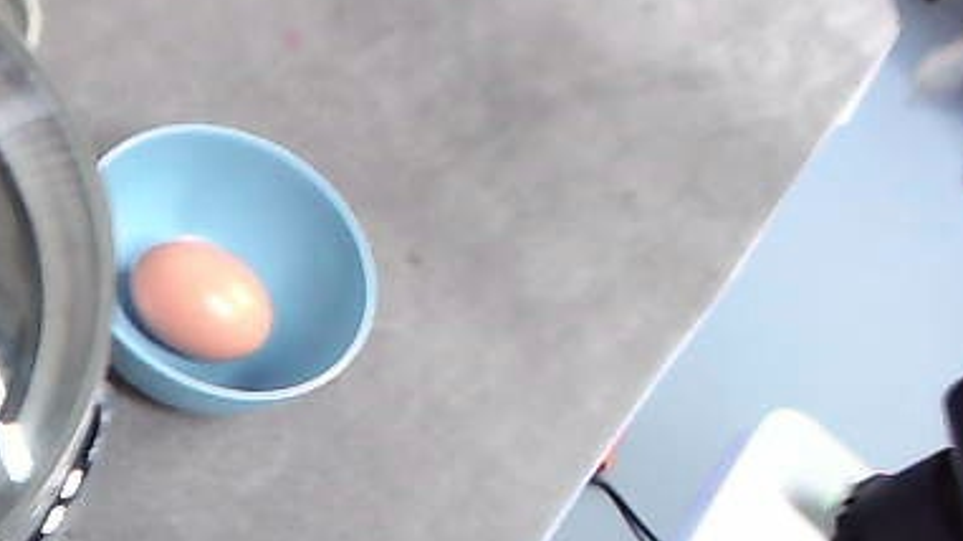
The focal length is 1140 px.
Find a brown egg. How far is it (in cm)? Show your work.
Pixel: (200, 302)
Edges: (140, 260), (264, 343)
Size in pixels = sqrt((264 - 140)^2 + (343 - 260)^2) = 149 px
Actual size: about 5.9 cm
Distance = focal length * actual size / size in pixels = 1140 * 5.9 / 149 = 45.1 cm
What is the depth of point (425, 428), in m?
0.500
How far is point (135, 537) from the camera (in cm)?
42.7
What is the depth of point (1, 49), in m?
0.327
